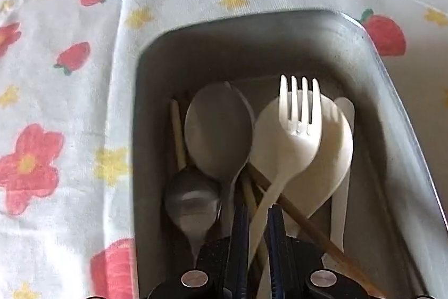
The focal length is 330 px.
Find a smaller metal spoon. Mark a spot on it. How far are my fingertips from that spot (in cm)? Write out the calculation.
Where the fingertips would meet: pixel (258, 219), depth ≈ 13.1 cm
Smaller metal spoon: pixel (191, 197), depth ≈ 15.1 cm
Ahead = object depth − fingertip depth = 15.1 − 13.1 = 2.0 cm
Right of the fingertips ≈ -3.2 cm
Down from the fingertips ≈ -0.4 cm
Straight-line distance = √(ahead² + right² + down²) = √(2.0² + (-3.2)² + (-0.4)²) = 3.8 cm
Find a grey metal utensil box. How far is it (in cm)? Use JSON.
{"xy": [397, 112], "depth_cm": 13.9}
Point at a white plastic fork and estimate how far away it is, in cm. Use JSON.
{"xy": [298, 148], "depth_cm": 15.5}
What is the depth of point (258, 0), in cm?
25.8
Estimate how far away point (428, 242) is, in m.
0.124
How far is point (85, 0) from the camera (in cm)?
27.8
